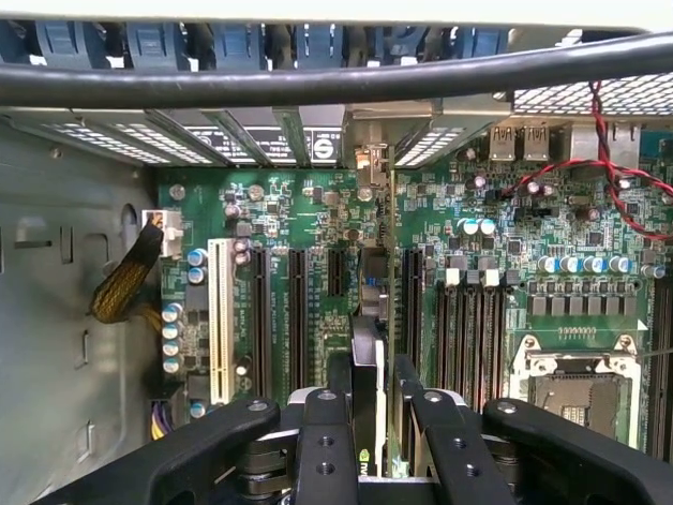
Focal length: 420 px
What's the camera depth reading for the surface at (x=99, y=391)?
7.2 inches

Need to know if the surface at (x=123, y=296) is further from the camera than the surface at (x=542, y=312). (yes/no)
no

The surface at (x=565, y=364) vs the surface at (x=110, y=457): how much deeper into the scene is the first?
1.7 inches

How far is the surface at (x=597, y=405) from where the picture was taken?
9.3 inches

Work out how far the surface at (x=182, y=401) is from the camera's viewpoint.
8.8 inches

